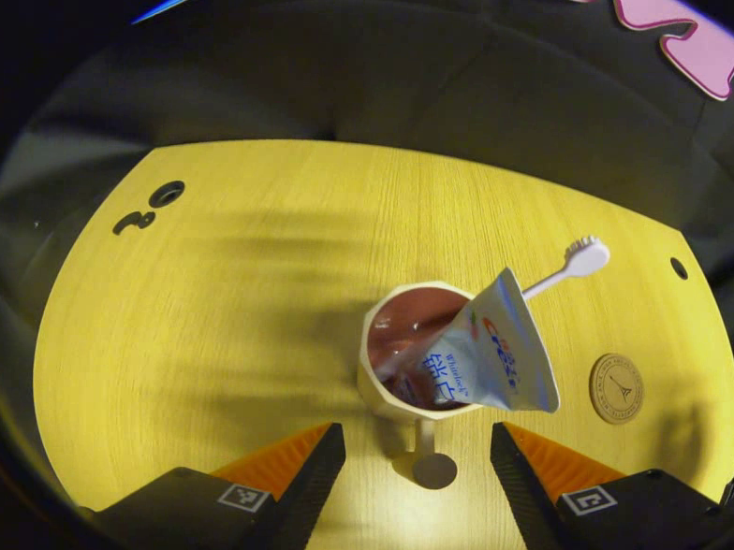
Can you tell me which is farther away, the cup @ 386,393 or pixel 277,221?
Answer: pixel 277,221
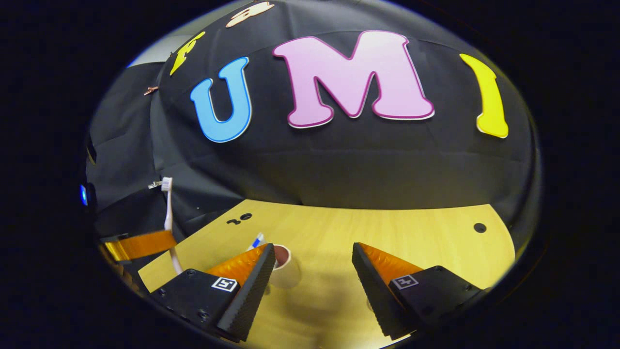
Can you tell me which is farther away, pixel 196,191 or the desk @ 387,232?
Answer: pixel 196,191
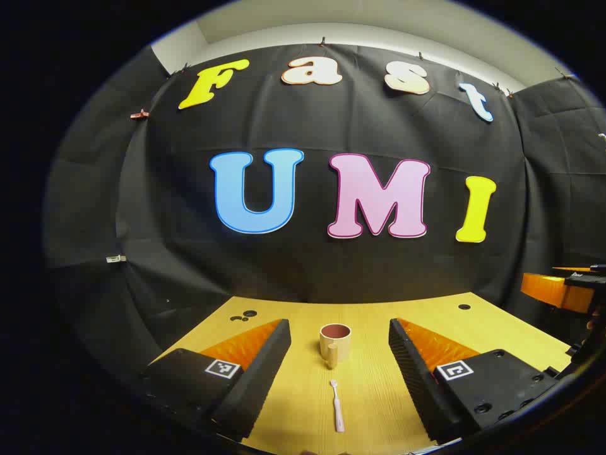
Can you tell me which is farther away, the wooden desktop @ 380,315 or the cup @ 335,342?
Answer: wooden desktop
